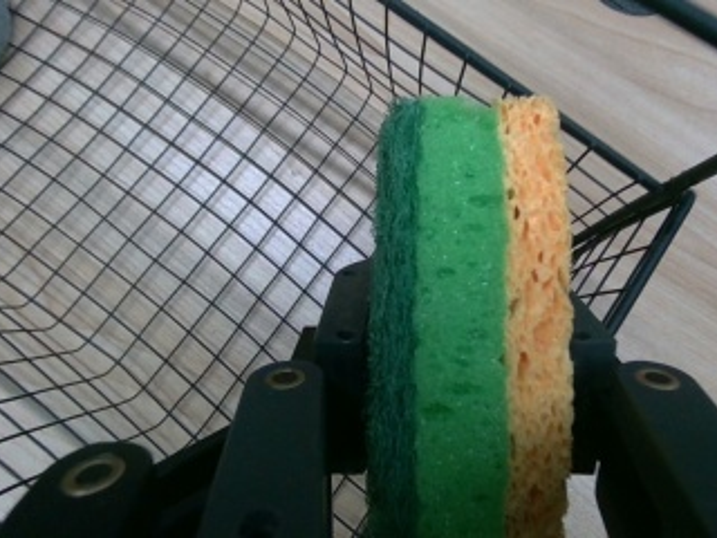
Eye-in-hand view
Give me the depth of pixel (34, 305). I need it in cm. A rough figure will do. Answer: roughly 19 cm
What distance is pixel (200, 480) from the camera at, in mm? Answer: roughly 69 mm
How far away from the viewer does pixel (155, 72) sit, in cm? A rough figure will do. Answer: roughly 20 cm
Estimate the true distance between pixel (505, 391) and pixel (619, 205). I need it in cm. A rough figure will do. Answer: roughly 16 cm
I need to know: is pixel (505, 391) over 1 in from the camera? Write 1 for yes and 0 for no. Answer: 1
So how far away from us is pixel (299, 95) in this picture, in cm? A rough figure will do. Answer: roughly 20 cm
